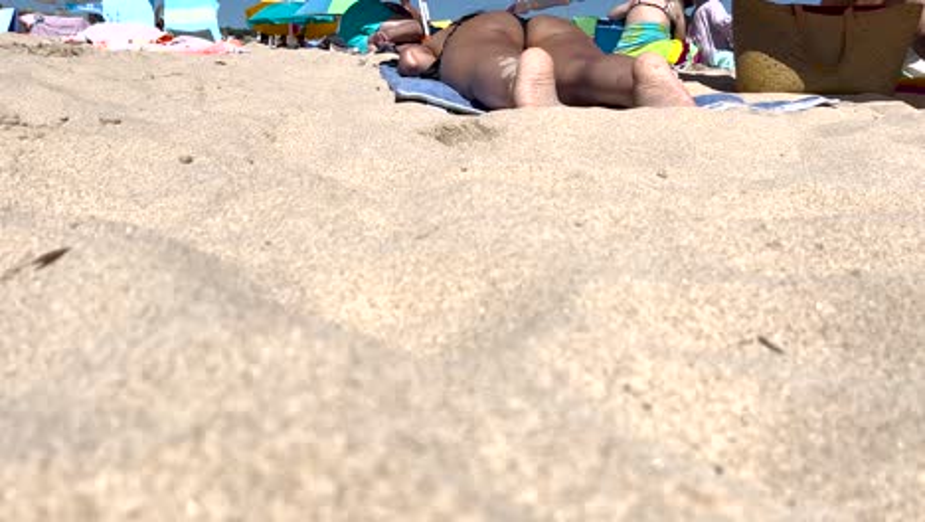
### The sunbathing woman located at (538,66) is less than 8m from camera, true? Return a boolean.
True

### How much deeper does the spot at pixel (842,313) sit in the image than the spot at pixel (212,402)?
0.49m

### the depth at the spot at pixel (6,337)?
2.74m

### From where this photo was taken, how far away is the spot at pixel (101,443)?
2.41m

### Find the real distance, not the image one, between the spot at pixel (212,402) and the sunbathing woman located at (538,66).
2.48m

